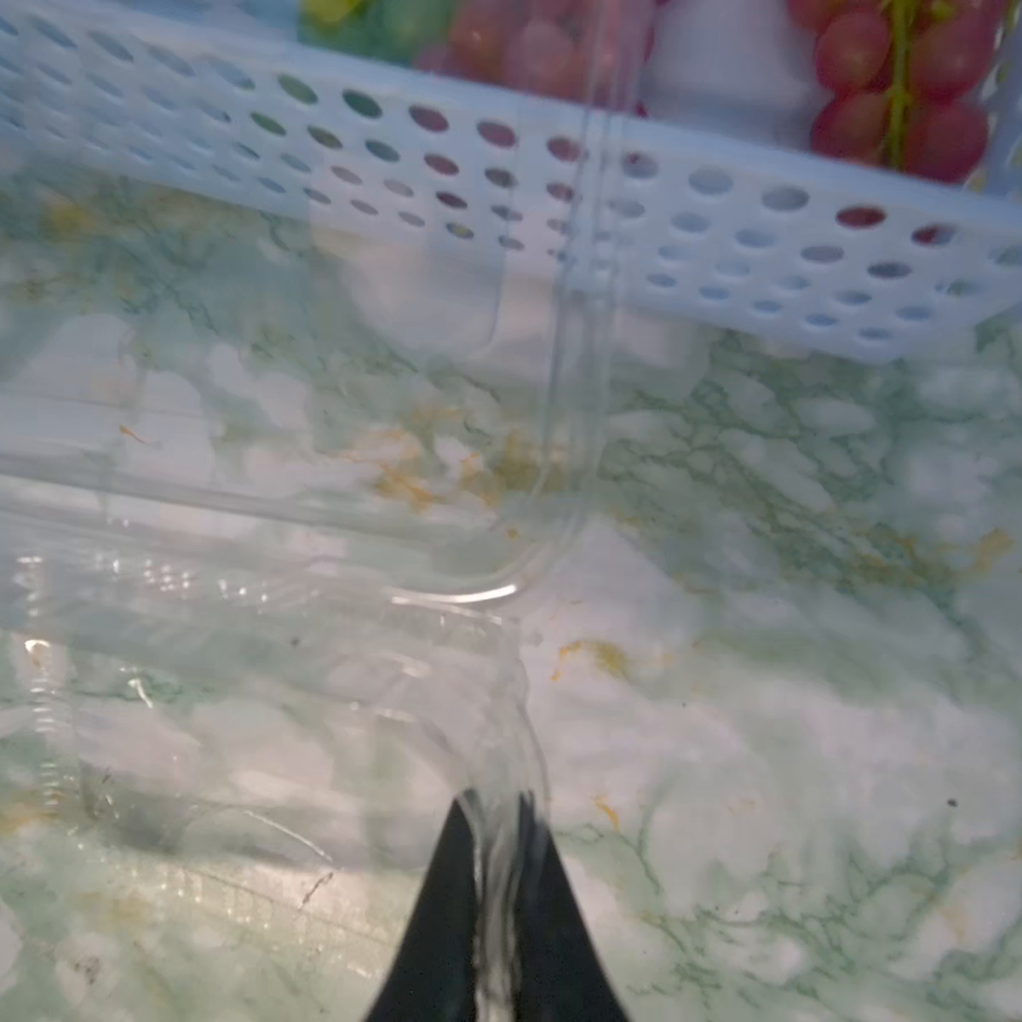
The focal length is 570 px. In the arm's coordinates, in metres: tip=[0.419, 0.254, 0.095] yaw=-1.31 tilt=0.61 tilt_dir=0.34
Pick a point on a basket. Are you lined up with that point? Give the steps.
Basket: pixel (766, 239)
Spot straight below the gripper: (493, 717)
Error right in the image ≈ 0.061 m
Error up in the image ≈ 0.109 m
Image right, in the arm's axes = (cos(yaw), sin(yaw)) = (cos(-1.31), sin(-1.31)) = (0.258, -0.966)
Image up, in the arm's axes = (-sin(yaw), cos(yaw)) = (0.966, 0.258)
Move = error right × image right + error up × image up = 0.061 × (0.258, -0.966) + 0.109 × (0.966, 0.258) = (0.121, -0.031) m
New position = tip + move = (0.419, 0.254) + (0.121, -0.031) = (0.540, 0.223) m
Length of the move = √(0.121² + (-0.031)²) = 0.125 m
Lined up (within 0.02 m)? 0.125 ≥ 0.02, so no
